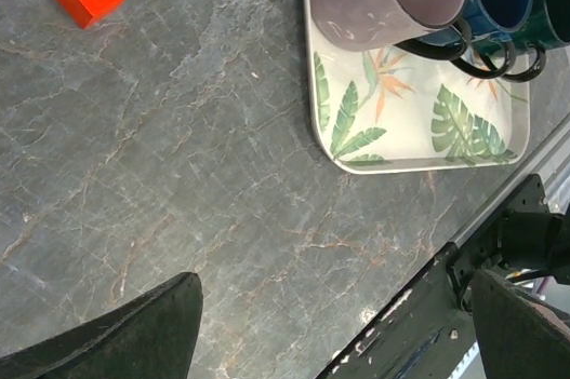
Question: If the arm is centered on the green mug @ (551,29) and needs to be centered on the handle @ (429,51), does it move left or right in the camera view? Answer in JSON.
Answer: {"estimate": "left"}

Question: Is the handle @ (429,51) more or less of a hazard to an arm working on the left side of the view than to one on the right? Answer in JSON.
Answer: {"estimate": "less"}

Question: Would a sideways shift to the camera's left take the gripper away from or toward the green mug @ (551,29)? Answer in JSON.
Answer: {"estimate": "away from"}

